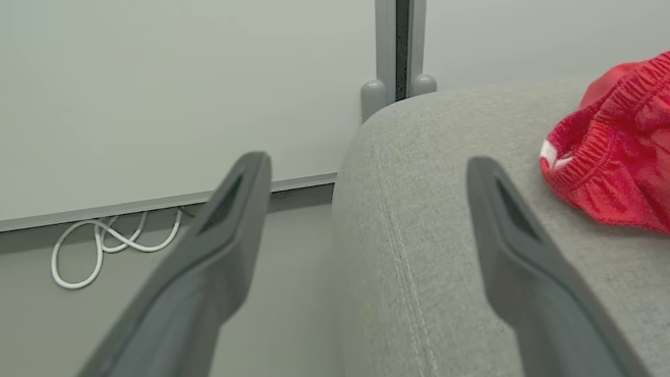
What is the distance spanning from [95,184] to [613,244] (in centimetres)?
72.7

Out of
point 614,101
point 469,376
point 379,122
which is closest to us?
point 469,376

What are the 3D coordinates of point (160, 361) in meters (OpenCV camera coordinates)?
(-0.023, 0.022, 0.068)

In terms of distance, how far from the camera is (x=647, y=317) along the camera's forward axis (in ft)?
0.76

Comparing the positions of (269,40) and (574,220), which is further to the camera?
(269,40)

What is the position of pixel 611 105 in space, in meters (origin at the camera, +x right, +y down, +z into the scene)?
(0.158, -0.047, 0.270)

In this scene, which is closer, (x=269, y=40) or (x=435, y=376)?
(x=435, y=376)

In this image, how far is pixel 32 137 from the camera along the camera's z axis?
0.71m

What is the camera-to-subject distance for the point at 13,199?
77.1 cm

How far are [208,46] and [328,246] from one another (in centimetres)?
35.7

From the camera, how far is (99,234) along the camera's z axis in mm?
860

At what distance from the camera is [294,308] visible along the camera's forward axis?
0.72 metres

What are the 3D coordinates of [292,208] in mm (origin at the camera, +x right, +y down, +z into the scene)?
(-75, 34, 889)

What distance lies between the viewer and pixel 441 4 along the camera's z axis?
68.1 cm

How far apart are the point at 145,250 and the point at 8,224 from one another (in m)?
0.20

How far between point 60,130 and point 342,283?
526 millimetres

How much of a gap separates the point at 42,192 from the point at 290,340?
43.7cm

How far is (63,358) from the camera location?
682mm

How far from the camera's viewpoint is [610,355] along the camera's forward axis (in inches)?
2.50

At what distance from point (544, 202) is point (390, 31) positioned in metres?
0.46

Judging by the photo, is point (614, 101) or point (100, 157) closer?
point (614, 101)

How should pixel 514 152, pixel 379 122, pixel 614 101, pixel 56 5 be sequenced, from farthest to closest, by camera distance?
pixel 56 5 → pixel 379 122 → pixel 514 152 → pixel 614 101

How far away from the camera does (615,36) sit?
74.7 cm
